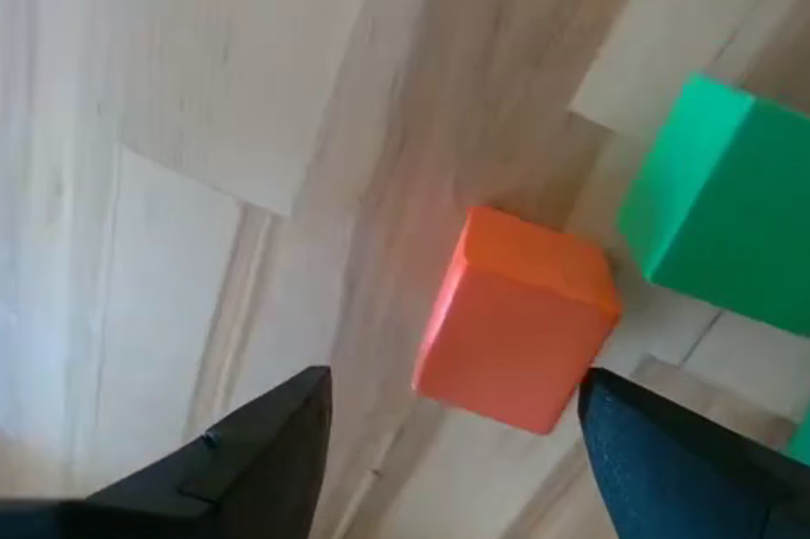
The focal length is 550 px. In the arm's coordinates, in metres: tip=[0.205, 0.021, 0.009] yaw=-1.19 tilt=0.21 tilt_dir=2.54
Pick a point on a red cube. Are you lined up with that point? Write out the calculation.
Red cube: pixel (517, 319)
Spot straight below the gripper: (466, 395)
Gap right in the picture ≈ 0.009 m
Gap up in the picture ≈ 0.019 m
Picture right, in the arm's axes = (cos(yaw), sin(yaw)) = (cos(-1.19), sin(-1.19)) = (0.372, -0.928)
Picture up, in the arm's axes = (-sin(yaw), cos(yaw)) = (0.928, 0.372)
Move = gap right · picture right + gap up · picture up = 0.009 · (0.372, -0.928) + 0.019 · (0.928, 0.372) = (0.021, -0.001) m
New position = tip + move = (0.205, 0.021) + (0.021, -0.001) = (0.226, 0.020) m
Distance to move = √(0.021² + (-0.001)²) = 0.021 m
Lined up (within 0.02 m)? 0.021 ≥ 0.02, so no
